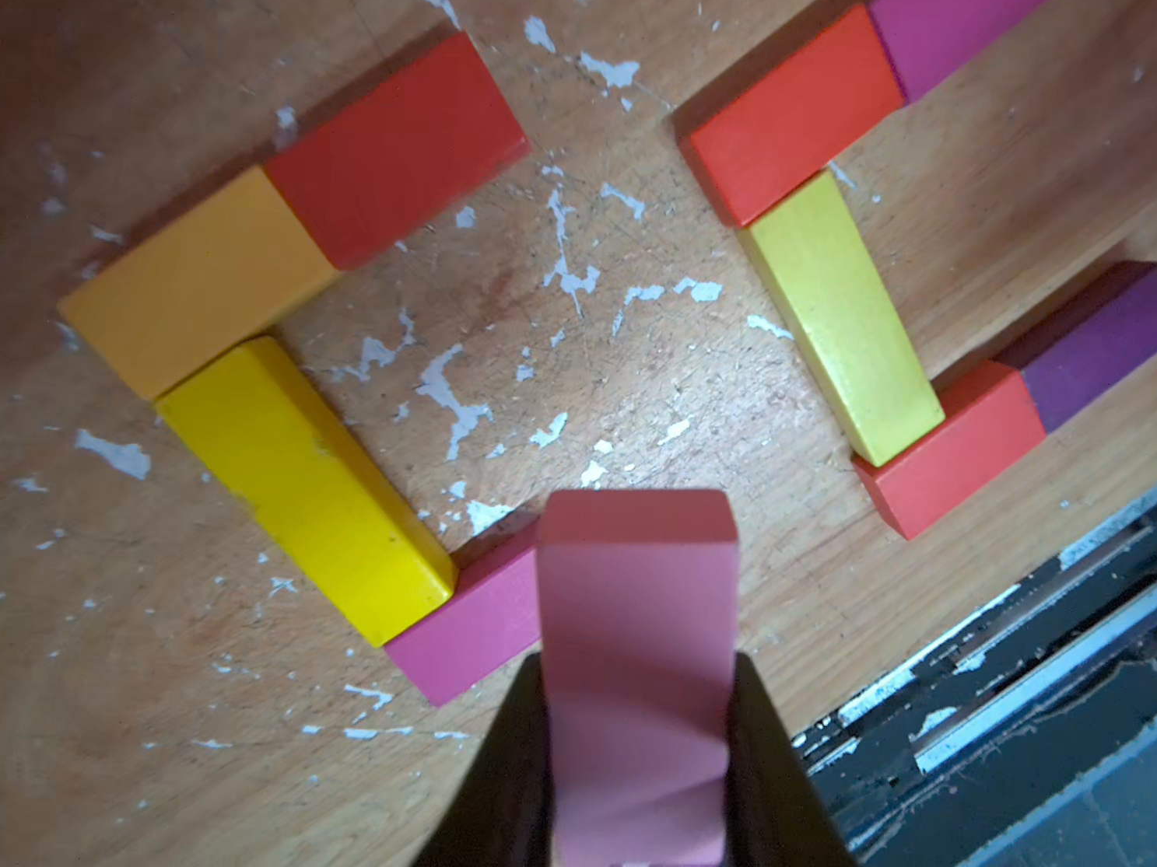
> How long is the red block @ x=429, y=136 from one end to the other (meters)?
0.059 metres
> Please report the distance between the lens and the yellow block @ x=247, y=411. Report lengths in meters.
0.142 metres
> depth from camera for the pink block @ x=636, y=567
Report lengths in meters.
0.073 metres
